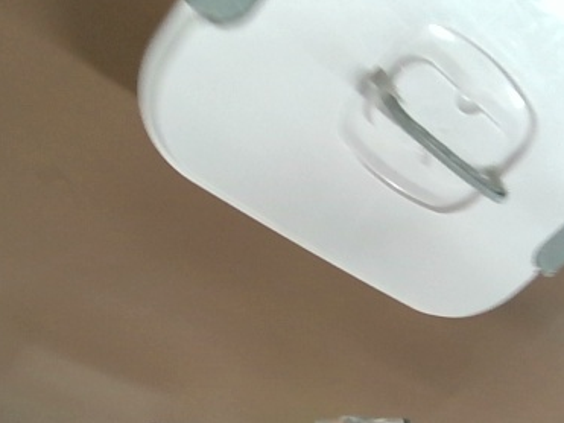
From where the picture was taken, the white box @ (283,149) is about 0.359 m away.
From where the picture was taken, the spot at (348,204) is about 0.388 m away.
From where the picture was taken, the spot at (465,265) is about 0.431 m away.
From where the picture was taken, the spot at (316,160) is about 0.366 m away.
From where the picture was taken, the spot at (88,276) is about 0.577 m away.
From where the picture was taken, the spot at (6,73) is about 0.465 m away.
